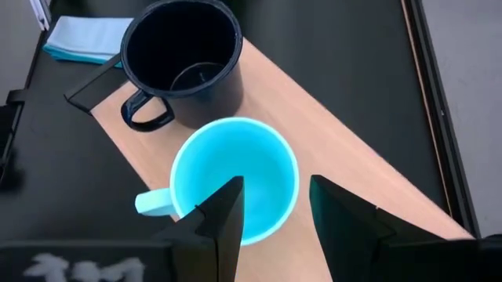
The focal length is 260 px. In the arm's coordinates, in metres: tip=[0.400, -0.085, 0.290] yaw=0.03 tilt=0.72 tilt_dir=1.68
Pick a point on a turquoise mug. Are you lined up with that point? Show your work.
Turquoise mug: at (252, 157)
Going straight down, the gripper lands at: (274, 206)
Gap right in the picture ≈ -0.018 m
Gap up in the picture ≈ 0.045 m
Picture right, in the arm's axes = (cos(yaw), sin(yaw)) = (cos(0.03), sin(0.03)) = (1.000, 0.030)
Picture up, in the arm's axes = (-sin(yaw), cos(yaw)) = (-0.030, 1.000)
Move = gap right × picture right + gap up × picture up = -0.018 × (1.000, 0.030) + 0.045 × (-0.030, 1.000) = (-0.019, 0.044) m
Target = tip + move = (0.400, -0.085) + (-0.019, 0.044) = (0.381, -0.041) m
Length of the move = √((-0.019)² + 0.044²) = 0.048 m
Lined up (within 0.02 m)? 0.048 ≥ 0.02, so no
